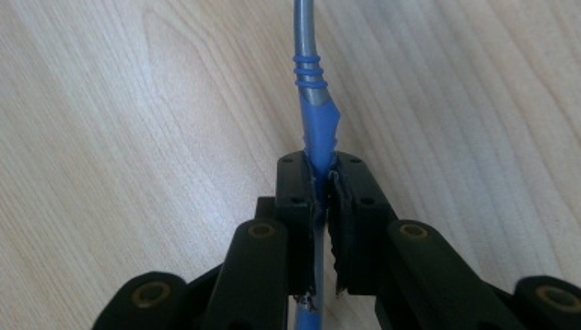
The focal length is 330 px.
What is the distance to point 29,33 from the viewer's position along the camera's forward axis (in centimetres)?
12.9

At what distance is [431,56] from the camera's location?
0.424ft

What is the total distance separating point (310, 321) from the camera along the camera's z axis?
0.309ft

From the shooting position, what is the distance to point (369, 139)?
0.434 ft

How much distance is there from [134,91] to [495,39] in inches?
5.70

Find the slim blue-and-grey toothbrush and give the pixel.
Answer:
[312, 113]

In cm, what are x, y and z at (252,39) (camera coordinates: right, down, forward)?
(-1.5, -4.9, 12.9)

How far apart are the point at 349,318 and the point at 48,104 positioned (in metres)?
0.15

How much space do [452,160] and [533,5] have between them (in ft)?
0.22

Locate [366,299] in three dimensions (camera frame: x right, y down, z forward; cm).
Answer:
(3.2, 5.6, 13.6)

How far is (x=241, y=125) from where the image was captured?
0.433 feet

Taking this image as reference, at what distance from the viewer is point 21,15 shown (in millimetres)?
128

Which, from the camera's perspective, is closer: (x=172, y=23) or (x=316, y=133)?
(x=316, y=133)

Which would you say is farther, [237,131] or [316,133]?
[237,131]

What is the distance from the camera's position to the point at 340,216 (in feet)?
0.28

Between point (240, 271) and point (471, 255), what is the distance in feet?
0.38

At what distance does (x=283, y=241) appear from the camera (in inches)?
2.73
